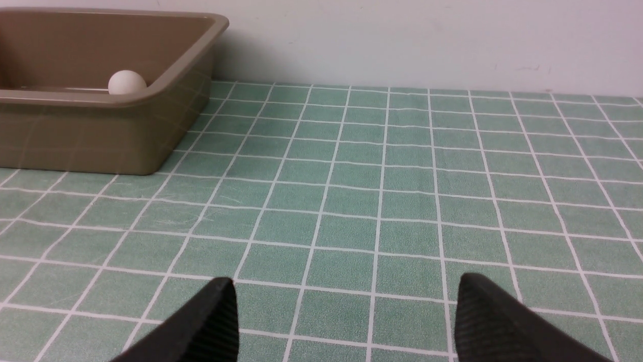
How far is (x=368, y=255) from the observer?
33.8cm

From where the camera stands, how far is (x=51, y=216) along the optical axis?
38.2 centimetres

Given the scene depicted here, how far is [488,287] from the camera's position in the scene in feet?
0.338

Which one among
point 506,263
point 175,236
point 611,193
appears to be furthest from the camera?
point 611,193

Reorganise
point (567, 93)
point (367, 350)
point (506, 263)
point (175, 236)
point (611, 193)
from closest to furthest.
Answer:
1. point (367, 350)
2. point (506, 263)
3. point (175, 236)
4. point (611, 193)
5. point (567, 93)

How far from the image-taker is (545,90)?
56.0cm

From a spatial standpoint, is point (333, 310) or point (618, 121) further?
point (618, 121)

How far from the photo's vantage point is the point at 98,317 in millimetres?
298

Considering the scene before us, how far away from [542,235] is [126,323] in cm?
30.2

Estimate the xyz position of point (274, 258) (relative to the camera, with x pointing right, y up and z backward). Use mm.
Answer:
(-34, -57, -338)

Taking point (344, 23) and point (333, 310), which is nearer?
point (333, 310)

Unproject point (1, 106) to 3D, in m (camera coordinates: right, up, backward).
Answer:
(-0.253, 0.059, -0.373)

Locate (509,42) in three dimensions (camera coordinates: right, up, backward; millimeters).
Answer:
(217, 160, -533)

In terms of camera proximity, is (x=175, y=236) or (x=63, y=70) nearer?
(x=175, y=236)

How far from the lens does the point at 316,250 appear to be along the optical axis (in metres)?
0.343

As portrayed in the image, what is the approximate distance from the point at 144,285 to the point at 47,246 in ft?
0.309

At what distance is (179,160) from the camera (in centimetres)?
44.9

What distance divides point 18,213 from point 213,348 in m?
0.366

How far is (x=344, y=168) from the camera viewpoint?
1.420 feet

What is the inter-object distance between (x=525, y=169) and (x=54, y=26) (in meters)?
0.530

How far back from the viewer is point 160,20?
0.528 meters

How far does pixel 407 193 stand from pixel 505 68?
256 millimetres

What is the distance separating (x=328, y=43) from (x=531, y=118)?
25.0 cm
